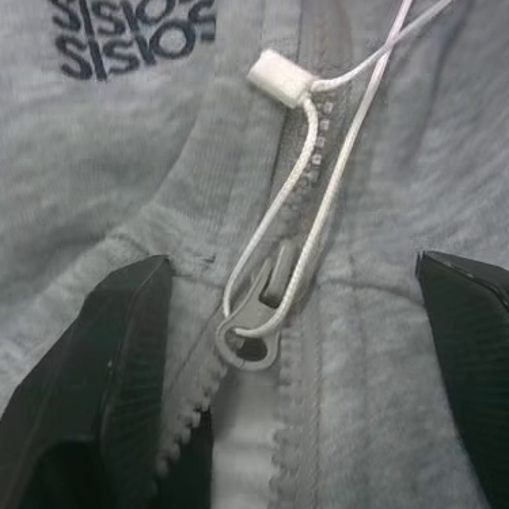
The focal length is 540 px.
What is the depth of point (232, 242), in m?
0.104
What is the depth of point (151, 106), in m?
0.116
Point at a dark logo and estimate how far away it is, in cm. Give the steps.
Location: (107, 37)
Edge pixels: (56, 36), (214, 10)
Span in the image = sqrt((214 - 56)^2 + (36 - 10)^2) = 160 px
Real span ≈ 3.7 cm
Depth = focal length * real span / span in the image = 540 * 3.7 / 160 = 12.5 cm
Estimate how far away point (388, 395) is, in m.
0.089
